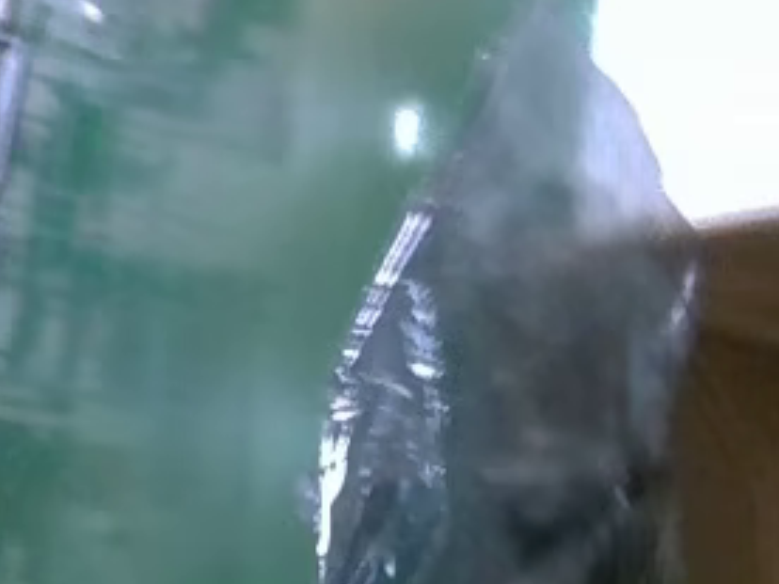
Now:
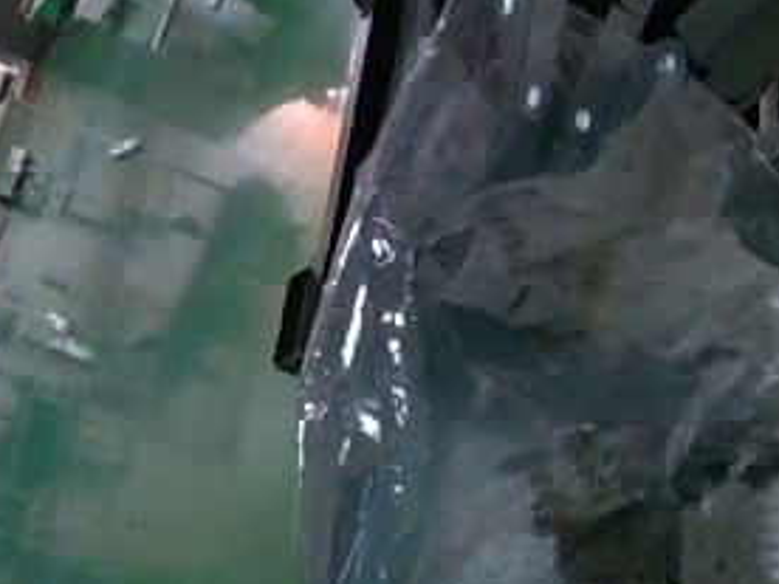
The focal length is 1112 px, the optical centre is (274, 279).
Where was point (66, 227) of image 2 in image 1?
out of view
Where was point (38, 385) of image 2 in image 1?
[76, 87]
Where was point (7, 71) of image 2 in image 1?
out of view
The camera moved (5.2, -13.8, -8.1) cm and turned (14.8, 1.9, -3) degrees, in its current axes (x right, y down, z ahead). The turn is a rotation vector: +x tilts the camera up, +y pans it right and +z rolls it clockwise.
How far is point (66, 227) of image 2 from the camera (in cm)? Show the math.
Match in image 1: out of view, so can't triangulate
Depth by eye ≈ 624.3 cm
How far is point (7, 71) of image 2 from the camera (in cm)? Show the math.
Match in image 1: out of view, so can't triangulate
Depth by eye ≈ 463.5 cm
